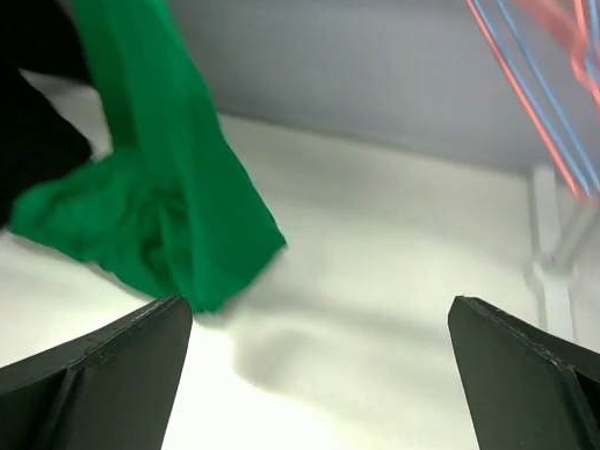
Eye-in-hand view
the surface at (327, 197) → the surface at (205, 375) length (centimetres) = 29.4
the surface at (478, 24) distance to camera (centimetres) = 57.1
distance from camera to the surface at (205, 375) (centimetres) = 48.7
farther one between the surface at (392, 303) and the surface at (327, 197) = surface at (327, 197)
